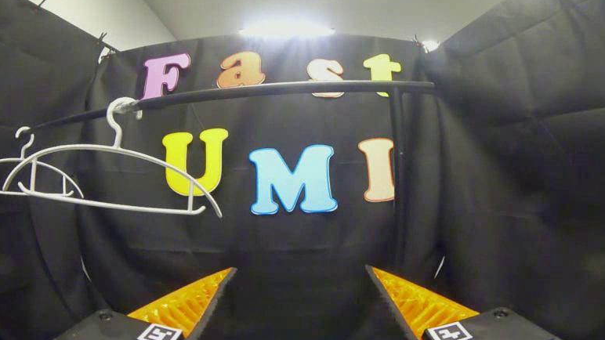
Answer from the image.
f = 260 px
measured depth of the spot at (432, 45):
101.8 cm
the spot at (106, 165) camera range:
84.7 cm
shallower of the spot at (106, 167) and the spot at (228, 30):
The spot at (106, 167)
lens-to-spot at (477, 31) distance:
61.2 cm
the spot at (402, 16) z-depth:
200.8 cm
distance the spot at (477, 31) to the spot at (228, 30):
246.2 cm
